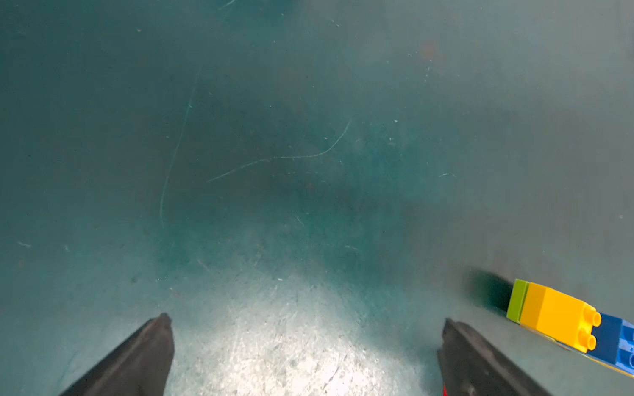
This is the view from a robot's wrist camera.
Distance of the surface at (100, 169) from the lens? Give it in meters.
0.151 m.

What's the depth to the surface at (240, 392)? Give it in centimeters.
17.7 cm.

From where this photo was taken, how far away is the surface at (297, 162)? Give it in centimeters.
19.2 cm.

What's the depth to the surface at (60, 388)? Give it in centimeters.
14.5 cm.

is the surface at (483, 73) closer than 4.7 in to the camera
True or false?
False.

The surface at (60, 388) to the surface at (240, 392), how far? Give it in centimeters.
9.1 cm.

